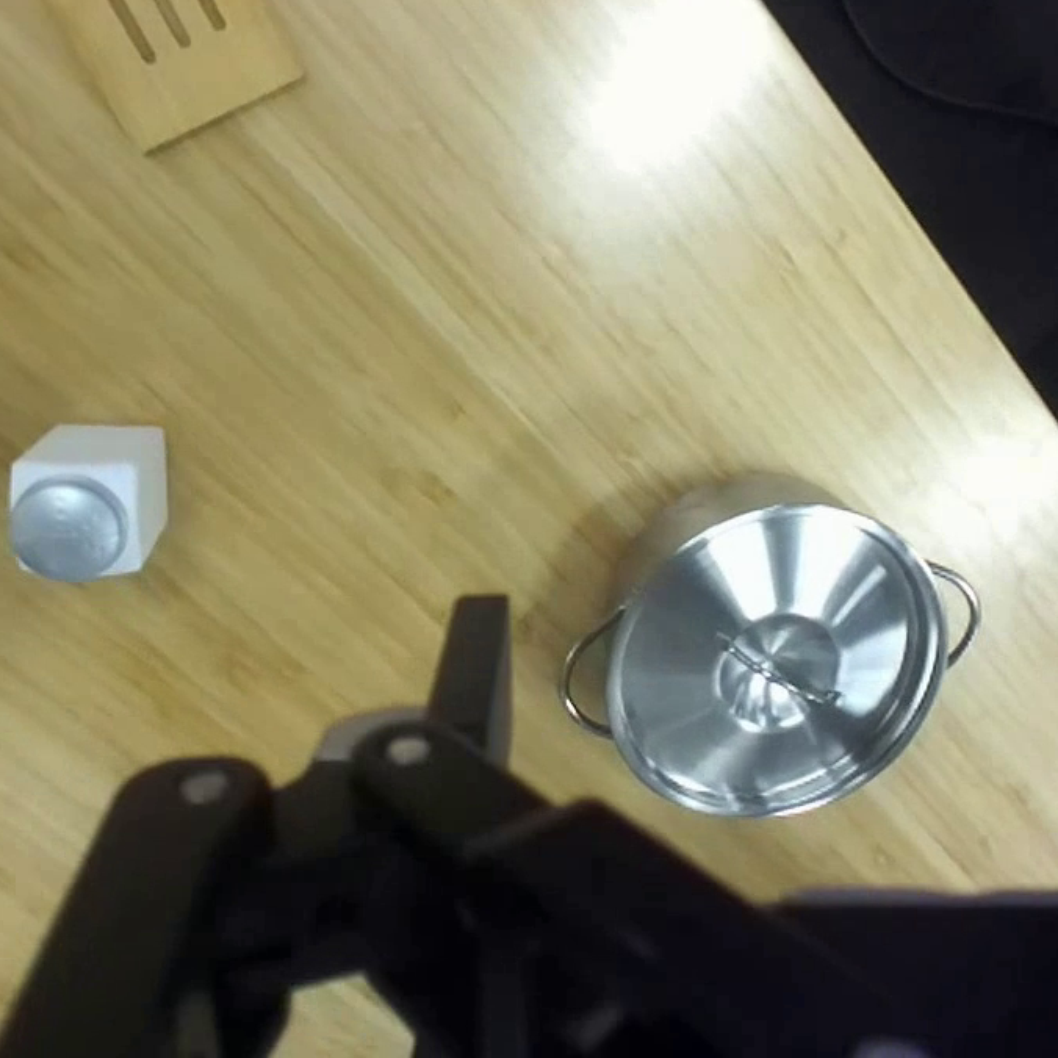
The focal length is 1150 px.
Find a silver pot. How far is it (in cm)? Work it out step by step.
Location: (780, 645)
Edge pixels: (674, 800), (851, 512)
Size in pixels = sqrt((851 - 674)^2 + (800 - 512)^2) = 338 px
Real size ≈ 11.8 cm
Distance from the camera = focal length * real size / size in pixels = 1150 * 11.8 / 338 = 40.1 cm
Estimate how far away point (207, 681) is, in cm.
42.4
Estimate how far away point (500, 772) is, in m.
0.112
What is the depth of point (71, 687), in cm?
41.6
